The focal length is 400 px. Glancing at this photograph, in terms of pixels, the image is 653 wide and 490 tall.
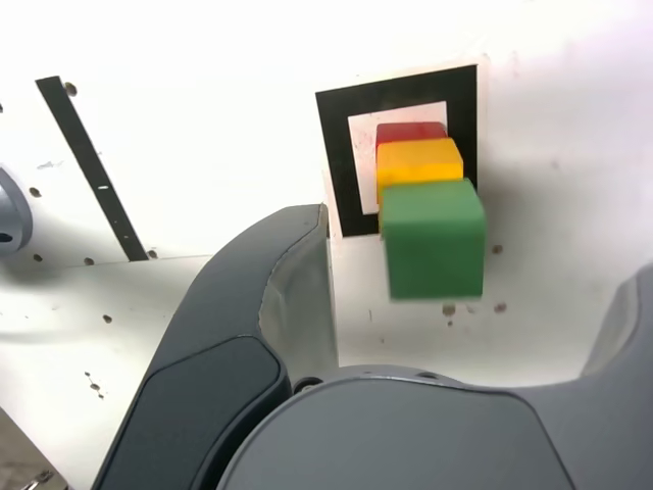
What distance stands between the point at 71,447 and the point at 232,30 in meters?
0.567

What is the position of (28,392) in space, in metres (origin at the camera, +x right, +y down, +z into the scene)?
(-0.353, 0.175, 0.471)

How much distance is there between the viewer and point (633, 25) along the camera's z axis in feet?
0.691

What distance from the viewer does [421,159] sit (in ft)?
0.635

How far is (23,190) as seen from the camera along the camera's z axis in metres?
0.320

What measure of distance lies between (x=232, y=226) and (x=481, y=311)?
20.9cm

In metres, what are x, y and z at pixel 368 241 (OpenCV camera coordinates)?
(0.034, -0.003, 0.301)

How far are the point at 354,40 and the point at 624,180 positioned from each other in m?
0.192

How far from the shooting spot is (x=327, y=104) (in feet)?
0.832

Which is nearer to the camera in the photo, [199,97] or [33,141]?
[199,97]

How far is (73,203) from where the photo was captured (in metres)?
0.320

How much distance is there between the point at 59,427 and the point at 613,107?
25.81 inches

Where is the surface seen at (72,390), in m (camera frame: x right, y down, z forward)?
(-0.290, 0.168, 0.457)

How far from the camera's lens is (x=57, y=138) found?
11.49 inches

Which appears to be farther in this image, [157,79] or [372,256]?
[372,256]

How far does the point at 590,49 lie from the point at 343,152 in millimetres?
151

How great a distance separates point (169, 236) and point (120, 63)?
12.9 cm

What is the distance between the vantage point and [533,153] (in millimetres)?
251

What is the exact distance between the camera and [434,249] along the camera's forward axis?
0.167 m

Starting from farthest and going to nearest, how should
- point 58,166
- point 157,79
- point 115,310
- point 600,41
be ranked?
point 115,310, point 58,166, point 157,79, point 600,41

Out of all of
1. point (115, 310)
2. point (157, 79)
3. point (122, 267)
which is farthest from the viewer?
point (115, 310)

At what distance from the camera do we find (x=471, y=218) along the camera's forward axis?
16.0cm

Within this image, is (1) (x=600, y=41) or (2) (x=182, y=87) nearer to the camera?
(1) (x=600, y=41)
